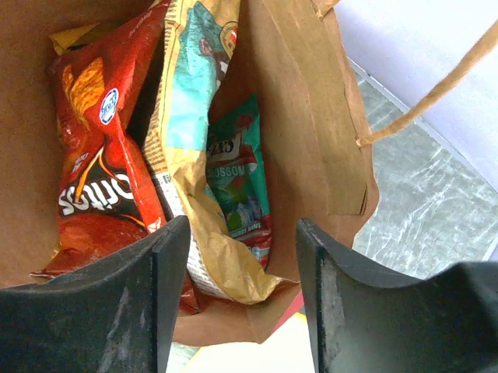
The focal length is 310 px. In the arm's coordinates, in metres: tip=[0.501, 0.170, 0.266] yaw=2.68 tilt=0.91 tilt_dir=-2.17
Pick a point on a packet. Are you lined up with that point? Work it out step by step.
Packet: pixel (234, 170)
Going straight down, the gripper lands at: (223, 203)
Gap right in the image ≈ 0.011 m
Gap up in the image ≈ 0.032 m
Image right, in the arm's axes = (cos(yaw), sin(yaw)) = (cos(2.68), sin(2.68)) = (-0.895, 0.445)
Image up, in the arm's axes = (-sin(yaw), cos(yaw)) = (-0.445, -0.895)
Move = gap right × image right + gap up × image up = 0.011 × (-0.895, 0.445) + 0.032 × (-0.445, -0.895) = (-0.024, -0.024) m
Goal = tip + move = (0.501, 0.170) + (-0.024, -0.024) = (0.477, 0.146) m
Distance to move = √((-0.024)² + (-0.024)²) = 0.034 m
Lined up (within 0.02 m)? 0.034 ≥ 0.02, so no
